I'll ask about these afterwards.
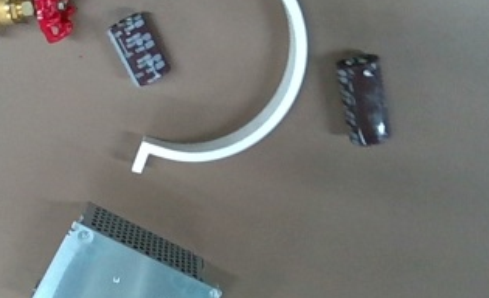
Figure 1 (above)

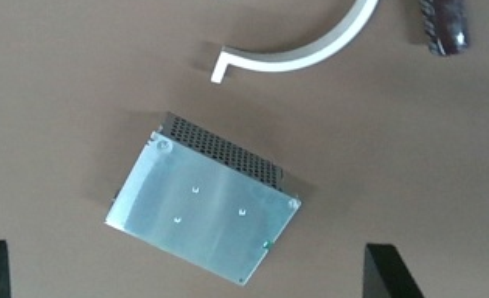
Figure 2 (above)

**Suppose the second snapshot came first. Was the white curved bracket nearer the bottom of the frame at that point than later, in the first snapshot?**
no

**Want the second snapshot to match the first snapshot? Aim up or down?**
up

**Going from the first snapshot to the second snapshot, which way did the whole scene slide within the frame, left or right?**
right

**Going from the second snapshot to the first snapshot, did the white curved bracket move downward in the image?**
yes

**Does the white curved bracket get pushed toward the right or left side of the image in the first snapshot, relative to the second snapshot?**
left

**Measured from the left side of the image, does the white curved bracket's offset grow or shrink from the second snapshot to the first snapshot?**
shrink

